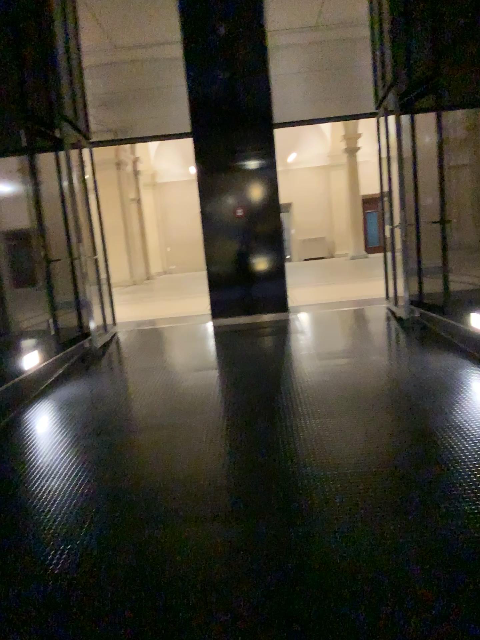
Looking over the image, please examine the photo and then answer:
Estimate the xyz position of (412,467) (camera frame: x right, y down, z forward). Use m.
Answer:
(0.95, 0.84, 2.90)

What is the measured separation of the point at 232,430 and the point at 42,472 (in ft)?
3.99

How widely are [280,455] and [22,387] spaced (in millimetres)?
2433

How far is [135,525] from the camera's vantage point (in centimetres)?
260

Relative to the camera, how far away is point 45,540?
2512mm

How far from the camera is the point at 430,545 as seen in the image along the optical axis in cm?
222

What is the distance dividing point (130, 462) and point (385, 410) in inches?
68.3

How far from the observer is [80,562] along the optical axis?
2330 millimetres

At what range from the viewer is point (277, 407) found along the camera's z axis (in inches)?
154

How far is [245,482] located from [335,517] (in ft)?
1.89

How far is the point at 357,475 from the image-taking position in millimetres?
2863

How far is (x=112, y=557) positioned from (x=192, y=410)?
1.69 meters

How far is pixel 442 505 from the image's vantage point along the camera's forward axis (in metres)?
2.52

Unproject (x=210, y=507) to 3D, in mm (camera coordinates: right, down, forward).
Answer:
(-146, 981, 2682)

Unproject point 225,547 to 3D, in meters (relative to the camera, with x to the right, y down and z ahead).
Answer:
(-0.06, 1.03, 2.34)

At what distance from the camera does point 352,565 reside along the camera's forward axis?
2.13 metres

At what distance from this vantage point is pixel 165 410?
13.3 ft
